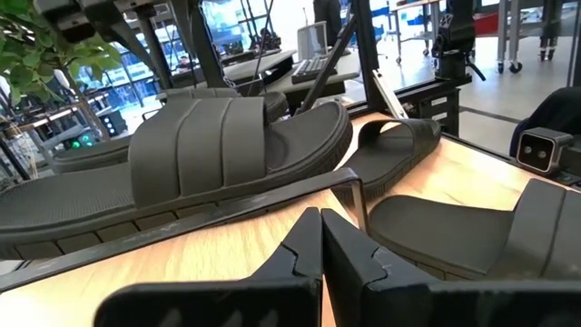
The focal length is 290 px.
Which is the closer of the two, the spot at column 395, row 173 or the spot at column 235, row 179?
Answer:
spot at column 235, row 179
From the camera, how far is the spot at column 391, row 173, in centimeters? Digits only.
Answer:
42
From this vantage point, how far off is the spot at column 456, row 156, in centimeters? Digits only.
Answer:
46
